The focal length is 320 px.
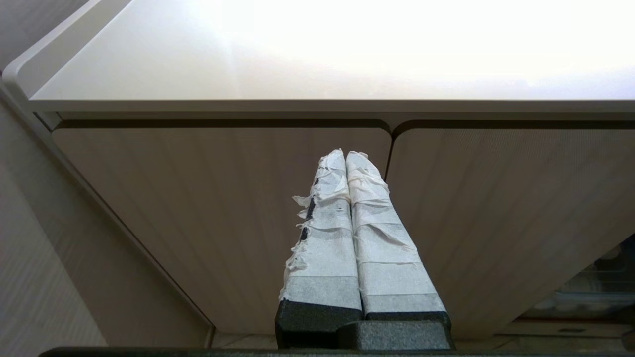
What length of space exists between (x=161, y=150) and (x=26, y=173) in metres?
0.186

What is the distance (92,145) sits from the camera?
15.21 inches

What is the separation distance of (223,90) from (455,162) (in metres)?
0.280

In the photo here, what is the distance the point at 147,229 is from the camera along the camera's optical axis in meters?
0.540

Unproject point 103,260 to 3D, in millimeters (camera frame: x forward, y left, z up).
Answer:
(549, 367, -133)

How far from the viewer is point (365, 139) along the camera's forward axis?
0.367 meters

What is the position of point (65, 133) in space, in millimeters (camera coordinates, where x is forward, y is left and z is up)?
(375, 295, 58)

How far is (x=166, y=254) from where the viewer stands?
607mm

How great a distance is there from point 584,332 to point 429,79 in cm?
108.1

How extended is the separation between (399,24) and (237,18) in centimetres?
21.6

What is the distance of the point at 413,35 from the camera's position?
0.401 metres

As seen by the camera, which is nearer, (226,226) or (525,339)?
(226,226)

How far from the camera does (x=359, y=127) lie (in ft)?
1.161

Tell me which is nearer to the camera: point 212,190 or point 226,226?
point 212,190

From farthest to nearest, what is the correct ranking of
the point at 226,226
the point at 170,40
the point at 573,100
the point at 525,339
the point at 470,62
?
the point at 525,339
the point at 226,226
the point at 170,40
the point at 470,62
the point at 573,100

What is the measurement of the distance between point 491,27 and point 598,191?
0.859ft

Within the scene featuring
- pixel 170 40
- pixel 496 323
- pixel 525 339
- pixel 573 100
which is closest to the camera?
pixel 573 100

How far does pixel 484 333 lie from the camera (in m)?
0.940

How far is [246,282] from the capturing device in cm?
69.5

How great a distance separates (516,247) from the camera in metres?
0.552

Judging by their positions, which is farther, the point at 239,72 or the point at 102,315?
the point at 102,315

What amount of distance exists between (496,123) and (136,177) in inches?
17.69

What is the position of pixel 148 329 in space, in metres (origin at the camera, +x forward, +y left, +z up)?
(0.701, 0.372, -0.320)
